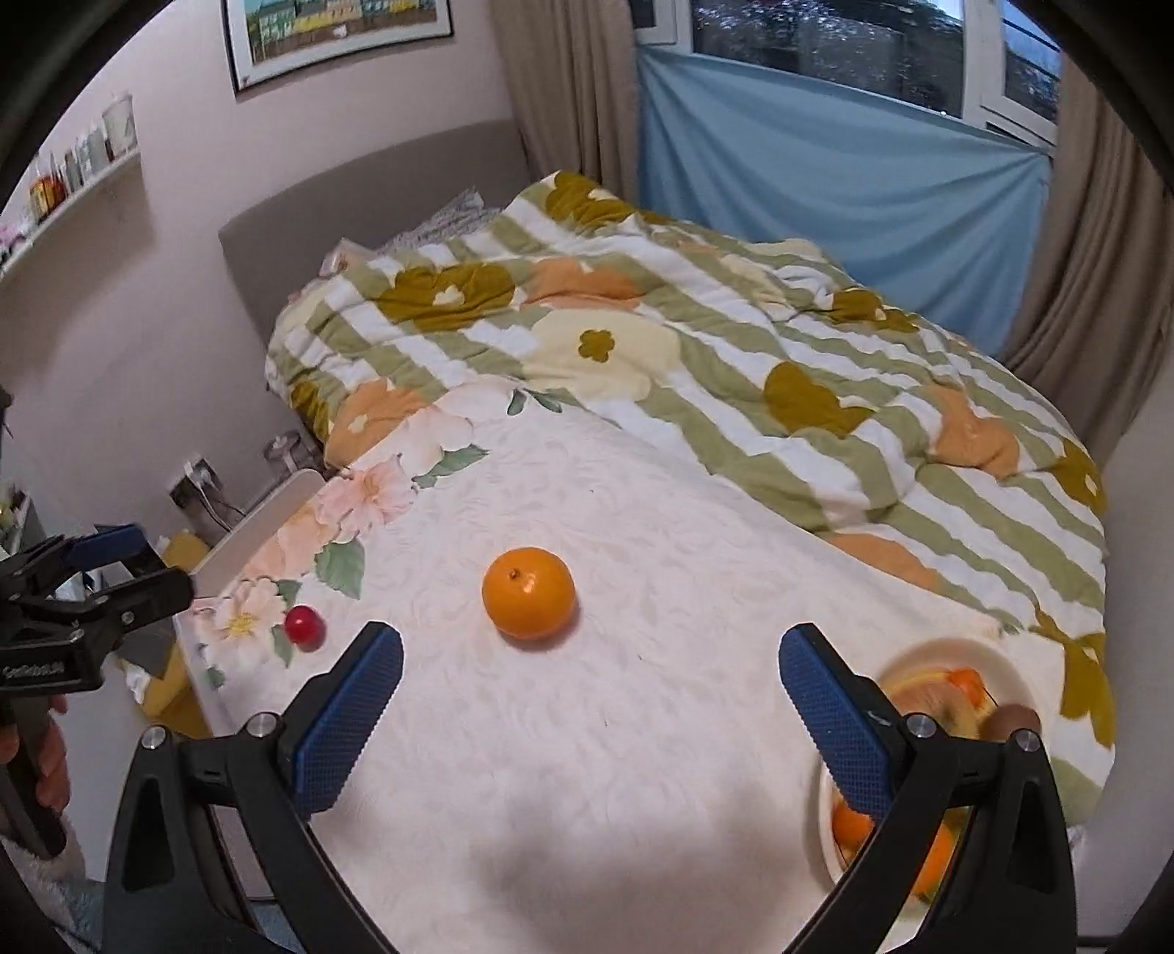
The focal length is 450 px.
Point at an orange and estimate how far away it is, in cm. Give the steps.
Location: (529, 593)
Edges: (485, 609), (574, 585)
Apparent size = sqrt((574 - 485)^2 + (609 - 585)^2) = 92 px
Actual size: about 5.7 cm
Distance = focal length * actual size / apparent size = 450 * 5.7 / 92 = 27.9 cm
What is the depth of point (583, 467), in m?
0.377
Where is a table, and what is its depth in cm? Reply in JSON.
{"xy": [660, 734], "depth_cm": 24.2}
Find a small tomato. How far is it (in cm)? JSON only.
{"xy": [304, 627], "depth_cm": 27.7}
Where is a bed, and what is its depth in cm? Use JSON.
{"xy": [698, 352], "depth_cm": 71.5}
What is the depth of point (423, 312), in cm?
91.4
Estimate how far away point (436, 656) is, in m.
0.282
